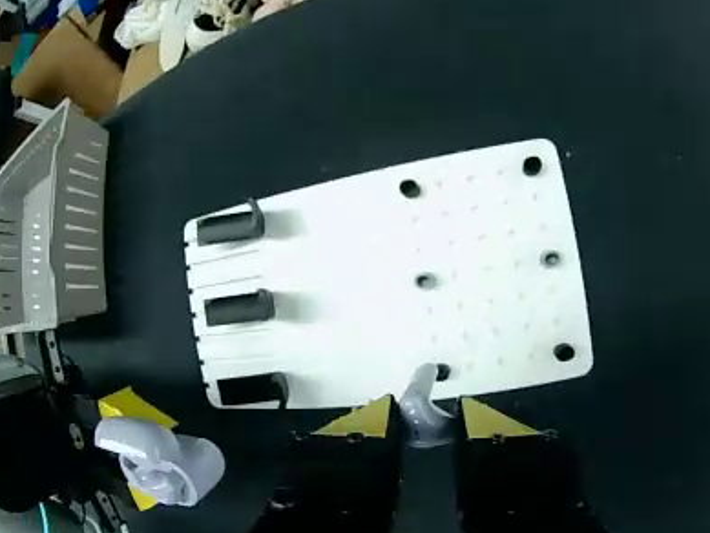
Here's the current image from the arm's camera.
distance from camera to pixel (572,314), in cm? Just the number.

21.2

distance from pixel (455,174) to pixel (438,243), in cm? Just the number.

4.7

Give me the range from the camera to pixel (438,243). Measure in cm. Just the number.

24.1

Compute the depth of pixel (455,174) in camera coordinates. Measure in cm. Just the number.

23.8

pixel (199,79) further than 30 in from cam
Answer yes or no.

No.

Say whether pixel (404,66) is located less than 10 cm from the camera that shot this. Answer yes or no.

No.

